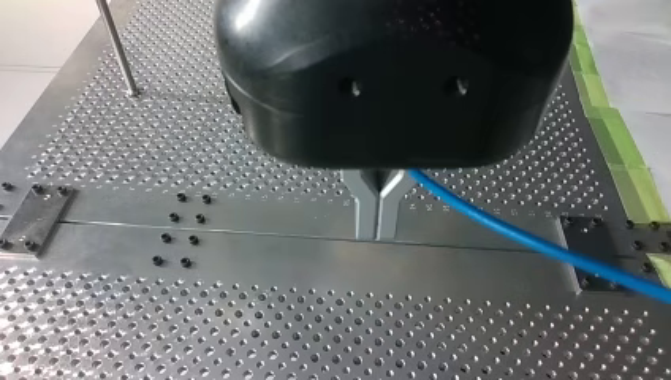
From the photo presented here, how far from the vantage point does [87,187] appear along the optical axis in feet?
1.914

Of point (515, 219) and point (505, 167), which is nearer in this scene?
point (515, 219)

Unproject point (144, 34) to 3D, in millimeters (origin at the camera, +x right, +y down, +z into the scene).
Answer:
(-327, -285, 805)

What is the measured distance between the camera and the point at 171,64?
2.463 ft

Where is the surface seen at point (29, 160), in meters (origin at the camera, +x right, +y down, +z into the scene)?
(-0.394, -0.056, 0.610)

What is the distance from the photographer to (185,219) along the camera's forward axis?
55.6cm

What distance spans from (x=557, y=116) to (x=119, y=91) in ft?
2.081

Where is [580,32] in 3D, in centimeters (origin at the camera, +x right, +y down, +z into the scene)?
(41.4, -29.9, 83.5)

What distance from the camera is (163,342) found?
459 mm

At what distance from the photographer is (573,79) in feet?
2.448

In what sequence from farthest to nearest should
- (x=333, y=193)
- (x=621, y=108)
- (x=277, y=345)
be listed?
(x=621, y=108) → (x=333, y=193) → (x=277, y=345)

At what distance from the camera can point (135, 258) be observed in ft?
1.702

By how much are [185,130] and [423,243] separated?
0.354 metres

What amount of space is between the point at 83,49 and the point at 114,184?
1.053 ft

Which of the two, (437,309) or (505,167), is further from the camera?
(505,167)

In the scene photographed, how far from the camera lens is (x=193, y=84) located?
0.718 meters

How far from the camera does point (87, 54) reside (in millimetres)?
763

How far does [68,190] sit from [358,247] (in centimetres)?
35.2

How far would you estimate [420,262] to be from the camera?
0.524m

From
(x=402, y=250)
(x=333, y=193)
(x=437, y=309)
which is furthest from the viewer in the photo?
(x=333, y=193)

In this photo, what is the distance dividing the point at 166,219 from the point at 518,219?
409 mm

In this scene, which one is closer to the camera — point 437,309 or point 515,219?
point 437,309

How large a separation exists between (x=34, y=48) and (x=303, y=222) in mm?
1700
